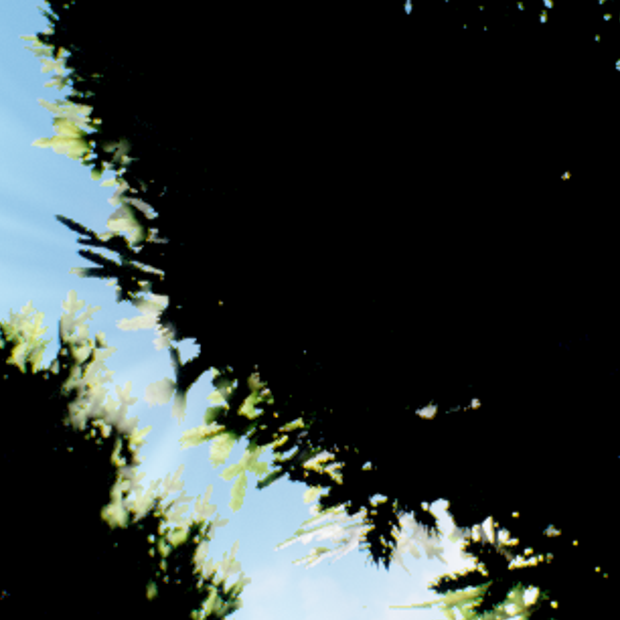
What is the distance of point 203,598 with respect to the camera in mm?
7176

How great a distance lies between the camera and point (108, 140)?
4682mm

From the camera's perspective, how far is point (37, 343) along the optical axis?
10094 mm

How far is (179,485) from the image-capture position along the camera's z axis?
8958 mm

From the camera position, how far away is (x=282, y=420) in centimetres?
379

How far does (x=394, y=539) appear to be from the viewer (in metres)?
1.27
